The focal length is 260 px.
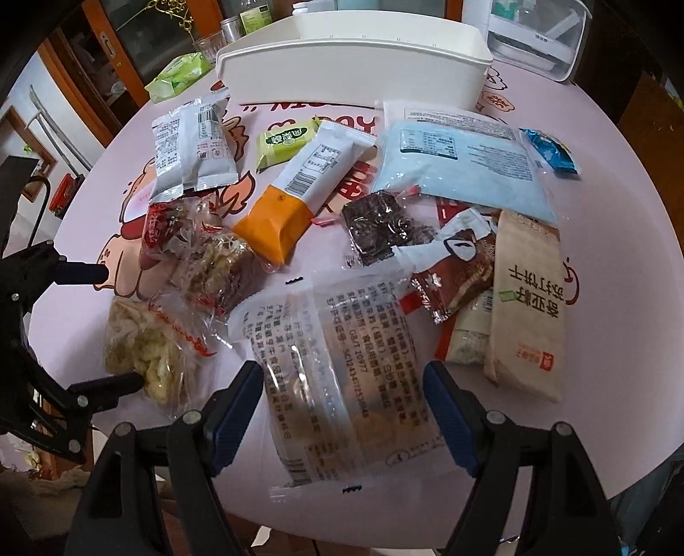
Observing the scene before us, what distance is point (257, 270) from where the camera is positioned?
6.19 inches

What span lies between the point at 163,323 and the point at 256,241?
79 millimetres

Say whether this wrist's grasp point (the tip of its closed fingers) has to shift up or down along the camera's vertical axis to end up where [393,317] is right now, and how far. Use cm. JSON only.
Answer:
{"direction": "up", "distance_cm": 2.7}

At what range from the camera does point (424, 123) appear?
17.3 centimetres

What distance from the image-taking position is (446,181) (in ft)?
0.515

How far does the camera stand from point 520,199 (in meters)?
0.148

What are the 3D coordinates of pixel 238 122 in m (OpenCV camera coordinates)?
(-0.123, -0.204, 0.243)

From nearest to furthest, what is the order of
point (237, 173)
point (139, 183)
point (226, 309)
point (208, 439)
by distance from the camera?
1. point (208, 439)
2. point (226, 309)
3. point (237, 173)
4. point (139, 183)

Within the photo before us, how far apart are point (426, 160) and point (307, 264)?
110 mm

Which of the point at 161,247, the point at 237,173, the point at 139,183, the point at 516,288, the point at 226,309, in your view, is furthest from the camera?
the point at 139,183

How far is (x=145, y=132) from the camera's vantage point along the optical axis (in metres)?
0.293

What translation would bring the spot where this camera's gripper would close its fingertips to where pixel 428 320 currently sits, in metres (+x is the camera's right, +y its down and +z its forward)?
(0.049, -0.021, 0.016)

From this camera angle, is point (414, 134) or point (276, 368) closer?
point (276, 368)

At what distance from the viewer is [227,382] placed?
146 millimetres

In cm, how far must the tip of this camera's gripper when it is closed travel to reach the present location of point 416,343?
4.4

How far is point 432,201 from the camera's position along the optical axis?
0.582 ft

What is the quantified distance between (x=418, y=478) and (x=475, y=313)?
101 mm

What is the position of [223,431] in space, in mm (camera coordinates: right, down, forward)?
(-38, 43, 68)

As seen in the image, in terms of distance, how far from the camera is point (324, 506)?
0.116 metres

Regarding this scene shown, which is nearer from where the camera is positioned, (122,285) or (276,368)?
(276,368)

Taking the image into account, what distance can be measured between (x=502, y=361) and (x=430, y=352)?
0.143 ft

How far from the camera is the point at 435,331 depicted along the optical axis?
5.65 inches

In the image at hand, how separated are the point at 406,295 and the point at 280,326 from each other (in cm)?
7.7

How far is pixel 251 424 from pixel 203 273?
0.310ft

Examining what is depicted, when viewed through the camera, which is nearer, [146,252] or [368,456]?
[368,456]

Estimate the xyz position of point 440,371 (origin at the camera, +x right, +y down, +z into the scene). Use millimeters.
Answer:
(40, 31, 98)

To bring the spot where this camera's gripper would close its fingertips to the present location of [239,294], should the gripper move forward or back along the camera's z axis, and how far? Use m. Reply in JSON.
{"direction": "forward", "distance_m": 0.020}
